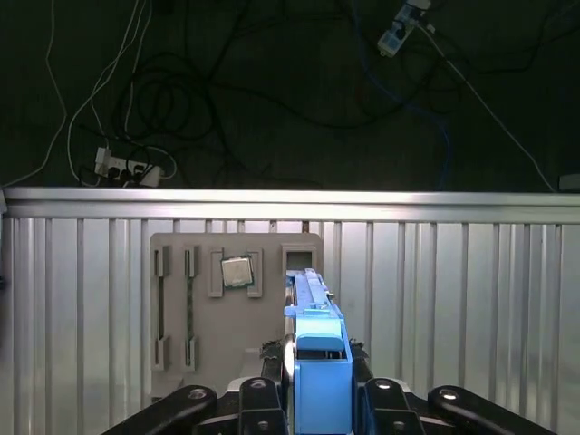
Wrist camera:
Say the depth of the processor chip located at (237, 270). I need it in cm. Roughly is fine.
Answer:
42
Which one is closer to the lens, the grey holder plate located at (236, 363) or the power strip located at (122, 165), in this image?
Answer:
grey holder plate
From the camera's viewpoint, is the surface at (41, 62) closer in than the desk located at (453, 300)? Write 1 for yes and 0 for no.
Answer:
0
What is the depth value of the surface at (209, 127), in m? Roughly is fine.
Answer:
1.25
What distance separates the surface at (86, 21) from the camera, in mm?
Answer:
1248
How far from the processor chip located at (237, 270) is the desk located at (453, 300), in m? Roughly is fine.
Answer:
0.27
